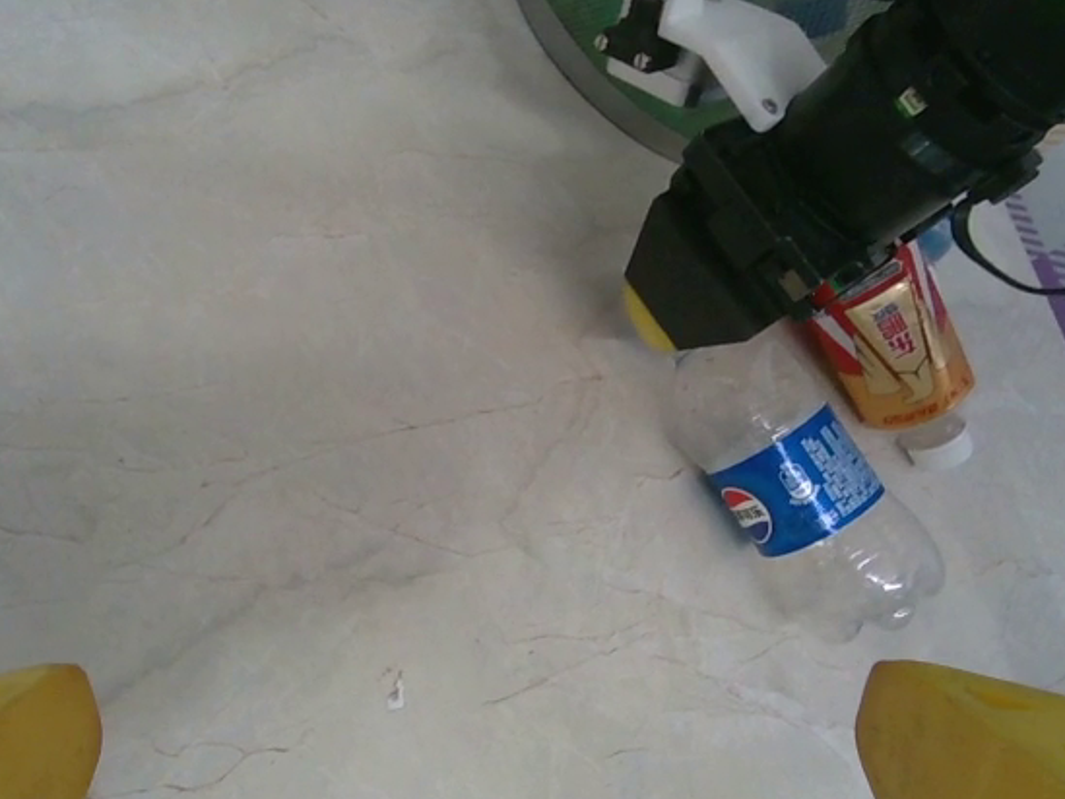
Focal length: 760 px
The segment joining the bottle at (854, 561) and the blue label at (811, 483) has a length of 1.4 in.
Side to side, the width of the blue label at (811, 483) is about 2.1 in.
